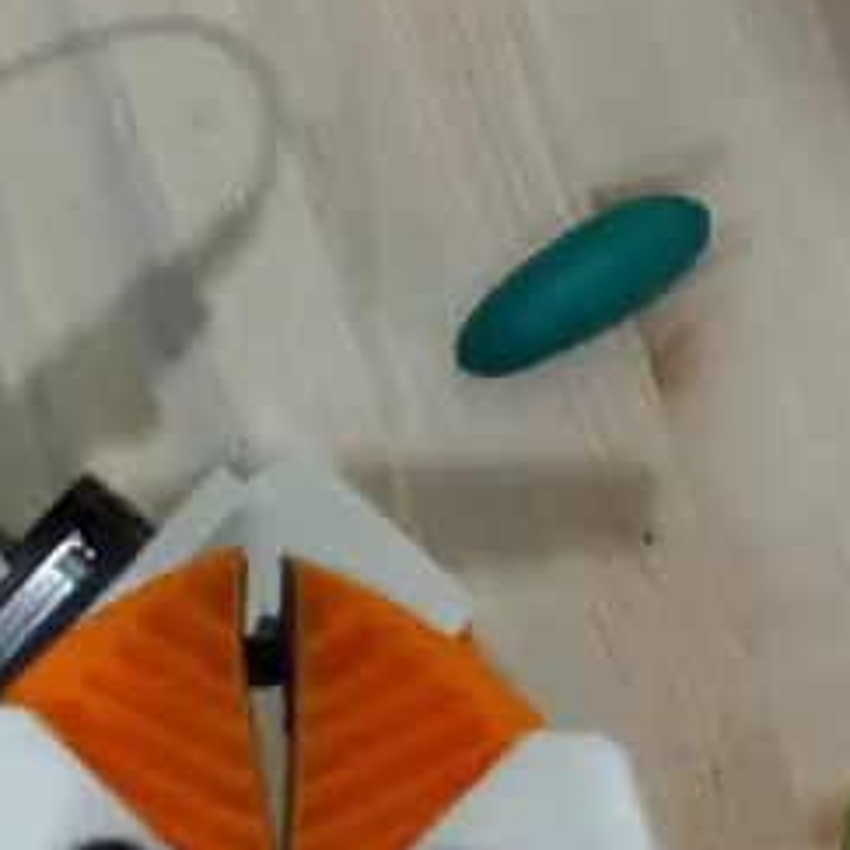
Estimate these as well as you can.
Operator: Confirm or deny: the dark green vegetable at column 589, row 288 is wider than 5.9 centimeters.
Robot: No
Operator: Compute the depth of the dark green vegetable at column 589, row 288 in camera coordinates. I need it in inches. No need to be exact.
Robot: Around 16 inches
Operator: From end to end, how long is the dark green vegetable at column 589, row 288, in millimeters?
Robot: Around 92 millimeters
